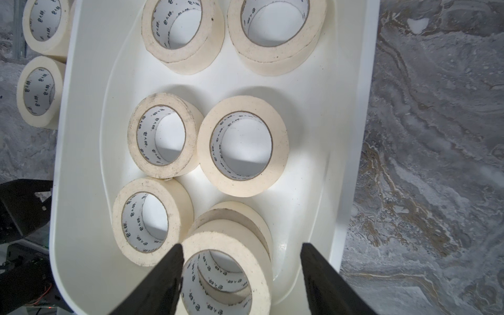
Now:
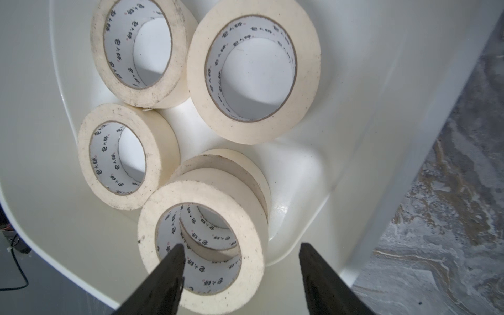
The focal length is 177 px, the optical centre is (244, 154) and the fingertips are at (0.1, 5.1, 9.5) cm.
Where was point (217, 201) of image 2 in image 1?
[227, 246]
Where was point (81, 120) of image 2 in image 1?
[116, 194]
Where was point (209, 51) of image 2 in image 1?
[212, 135]
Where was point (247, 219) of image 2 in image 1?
[252, 257]
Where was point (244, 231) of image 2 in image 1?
[250, 267]
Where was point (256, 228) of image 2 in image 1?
[259, 263]
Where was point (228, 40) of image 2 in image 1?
[224, 125]
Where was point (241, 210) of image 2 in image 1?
[246, 250]
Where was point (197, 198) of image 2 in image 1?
[212, 245]
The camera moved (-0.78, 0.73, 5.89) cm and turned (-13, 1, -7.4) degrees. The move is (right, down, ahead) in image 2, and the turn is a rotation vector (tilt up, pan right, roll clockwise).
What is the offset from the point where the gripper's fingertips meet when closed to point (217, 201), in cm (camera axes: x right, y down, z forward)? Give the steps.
Match in image 1: (227, 246)
Lens distortion: small
Corrected for the turn = (227, 246) rotated by (13, -1, 7.4) degrees = (217, 197)
Shift in y = 197 - 201 = -4 px, too small to triangulate
Estimated depth ≈ 13.9 cm
Right of the camera ≈ -2.1 cm
Down from the camera ≈ 3.5 cm
Offset = (right, down, depth) - fingertips = (-2.1, 3.5, 13.9) - (0.1, 5.1, 9.5) = (-2.2, -1.6, 4.4) cm
Between the fingers? no
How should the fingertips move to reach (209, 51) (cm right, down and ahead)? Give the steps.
Match in image 1: (212, 135)
Lens distortion: small, but non-square pixels can throw off triangulation
Estimated depth ≈ 15.6 cm
Right of the camera ≈ -3.0 cm
Down from the camera ≈ -8.4 cm
Offset = (right, down, depth) - fingertips = (-3.0, -8.4, 15.6) - (0.1, 5.1, 9.5) = (-3.1, -13.5, 6.1) cm
Between the fingers? no
